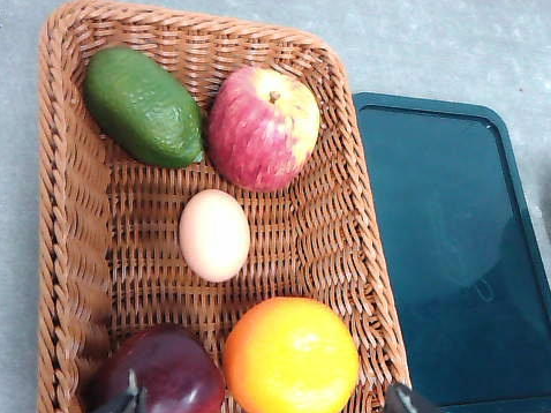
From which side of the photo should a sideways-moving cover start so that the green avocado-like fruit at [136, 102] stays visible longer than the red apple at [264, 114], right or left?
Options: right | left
right
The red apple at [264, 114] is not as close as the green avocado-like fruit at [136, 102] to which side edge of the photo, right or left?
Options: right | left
left
